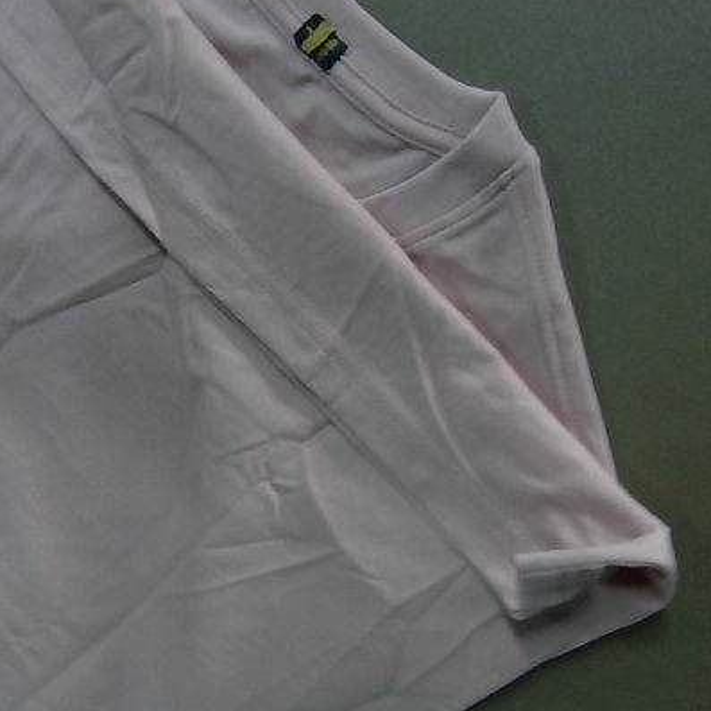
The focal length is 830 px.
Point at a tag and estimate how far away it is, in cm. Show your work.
Location: (317, 38)
Endpoints: (303, 25), (339, 58)
Size in the image = sqrt((339 - 303)^2 + (58 - 25)^2) = 49 px
Actual size: about 1.7 cm
Depth = focal length * actual size / size in the image = 830 * 1.7 / 49 = 28.8 cm
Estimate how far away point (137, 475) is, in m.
0.325
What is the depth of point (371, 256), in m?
0.281
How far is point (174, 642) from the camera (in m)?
0.323
